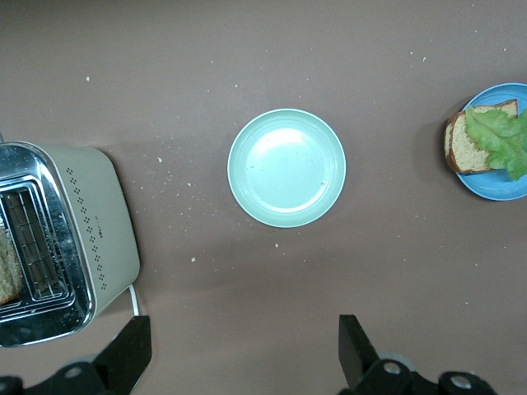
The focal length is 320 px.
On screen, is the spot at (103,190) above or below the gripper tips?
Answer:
above
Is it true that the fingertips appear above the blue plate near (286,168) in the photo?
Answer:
no
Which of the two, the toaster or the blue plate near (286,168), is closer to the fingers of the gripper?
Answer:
the toaster
